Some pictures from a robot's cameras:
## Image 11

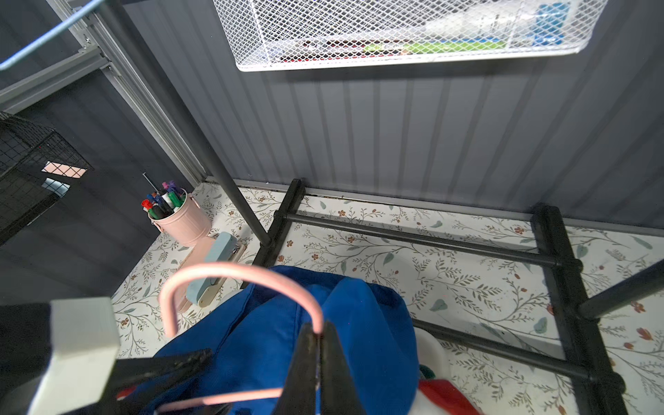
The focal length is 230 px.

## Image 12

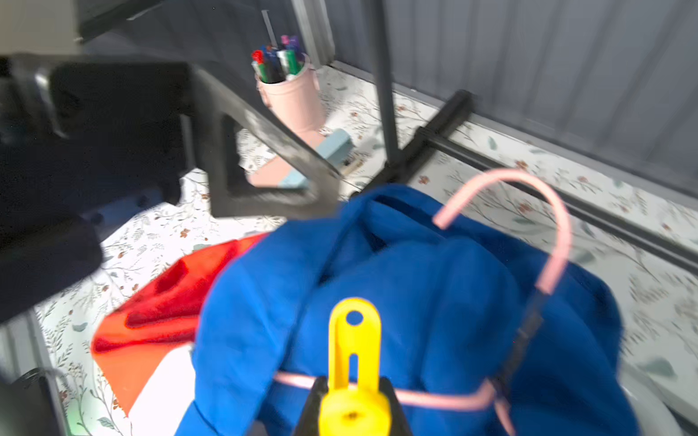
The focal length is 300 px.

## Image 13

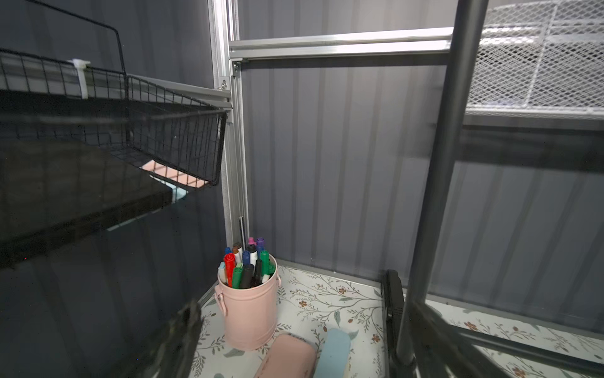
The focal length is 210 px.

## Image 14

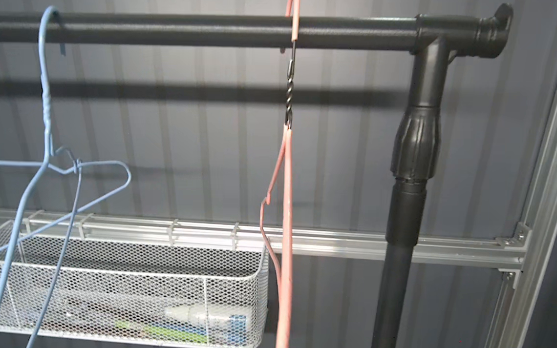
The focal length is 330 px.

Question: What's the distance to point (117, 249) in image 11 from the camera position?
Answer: approximately 61.2 cm

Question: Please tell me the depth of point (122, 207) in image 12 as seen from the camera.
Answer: approximately 12.9 cm

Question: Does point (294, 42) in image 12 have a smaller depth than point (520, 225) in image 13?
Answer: no

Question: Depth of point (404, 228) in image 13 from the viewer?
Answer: approximately 46.5 cm

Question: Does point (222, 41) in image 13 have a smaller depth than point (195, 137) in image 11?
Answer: no

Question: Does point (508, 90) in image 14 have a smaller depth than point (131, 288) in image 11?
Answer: yes

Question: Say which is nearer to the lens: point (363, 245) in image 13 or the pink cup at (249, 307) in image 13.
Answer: the pink cup at (249, 307) in image 13

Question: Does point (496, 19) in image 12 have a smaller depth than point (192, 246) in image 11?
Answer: yes

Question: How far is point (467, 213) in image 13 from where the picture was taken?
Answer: approximately 42.0 cm

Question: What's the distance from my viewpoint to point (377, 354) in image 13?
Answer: approximately 33.7 cm

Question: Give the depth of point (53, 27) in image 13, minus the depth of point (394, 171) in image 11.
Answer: -33.2 cm

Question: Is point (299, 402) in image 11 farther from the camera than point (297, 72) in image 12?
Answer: no

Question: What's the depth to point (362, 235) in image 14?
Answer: approximately 49.8 cm

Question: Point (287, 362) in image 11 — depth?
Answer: approximately 19.8 cm

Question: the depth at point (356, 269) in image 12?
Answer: approximately 17.7 cm

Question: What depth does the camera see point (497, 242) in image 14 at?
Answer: approximately 48.0 cm

